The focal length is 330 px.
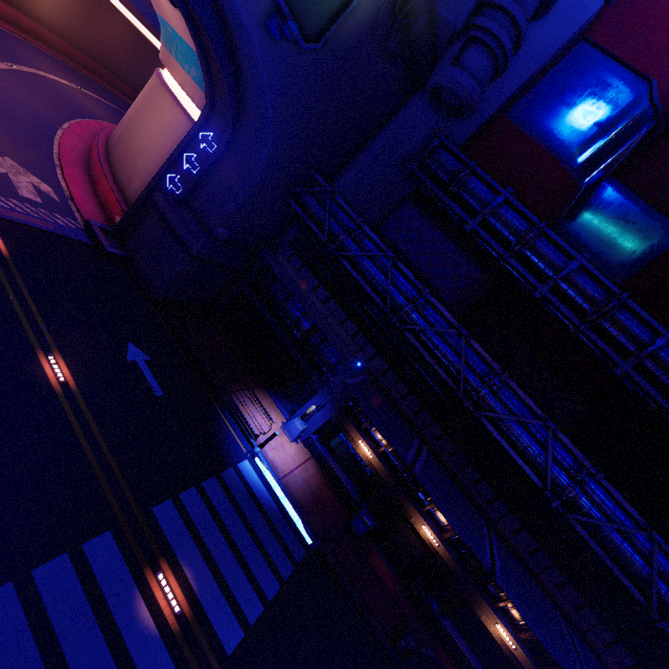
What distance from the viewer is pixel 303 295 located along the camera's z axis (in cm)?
1930

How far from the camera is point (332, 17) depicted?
11.8 m

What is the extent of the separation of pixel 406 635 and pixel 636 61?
1187 inches

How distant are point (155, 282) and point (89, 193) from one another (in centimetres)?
845

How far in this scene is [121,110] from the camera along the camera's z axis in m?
40.2

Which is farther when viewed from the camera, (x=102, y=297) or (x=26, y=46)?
(x=26, y=46)

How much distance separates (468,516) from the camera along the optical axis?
13500mm

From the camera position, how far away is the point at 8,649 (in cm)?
644

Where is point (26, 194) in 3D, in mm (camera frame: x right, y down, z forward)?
(-14869, -6740, 16156)

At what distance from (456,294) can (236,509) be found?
630 inches

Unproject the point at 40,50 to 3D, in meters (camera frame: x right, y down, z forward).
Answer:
(-28.73, -27.71, 32.66)

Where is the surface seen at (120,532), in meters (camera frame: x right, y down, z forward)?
(-5.91, 5.47, 9.24)

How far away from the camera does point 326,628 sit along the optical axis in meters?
12.1

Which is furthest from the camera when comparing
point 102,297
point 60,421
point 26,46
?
point 26,46

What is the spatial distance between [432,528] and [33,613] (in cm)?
1513

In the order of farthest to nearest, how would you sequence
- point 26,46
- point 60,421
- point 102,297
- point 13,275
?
point 26,46, point 102,297, point 13,275, point 60,421

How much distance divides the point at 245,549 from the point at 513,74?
26.5 metres

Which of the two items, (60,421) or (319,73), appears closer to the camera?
(60,421)

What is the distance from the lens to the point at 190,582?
31.9 feet

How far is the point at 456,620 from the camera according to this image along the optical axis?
16578 mm

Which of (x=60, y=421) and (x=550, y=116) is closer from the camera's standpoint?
(x=60, y=421)

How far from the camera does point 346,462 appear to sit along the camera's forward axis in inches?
743

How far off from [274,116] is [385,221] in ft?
30.9
